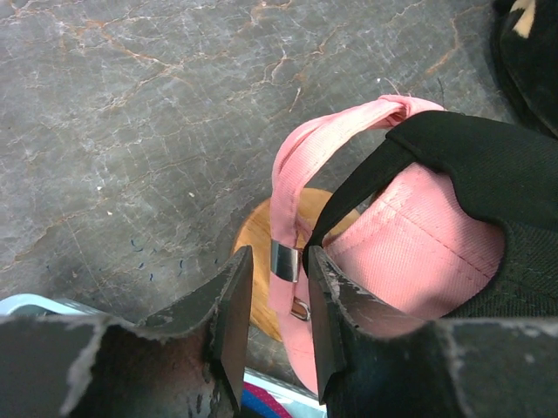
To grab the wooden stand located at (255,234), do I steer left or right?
left
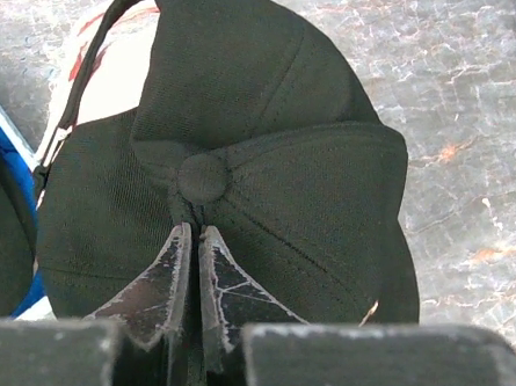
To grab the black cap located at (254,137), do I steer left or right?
right
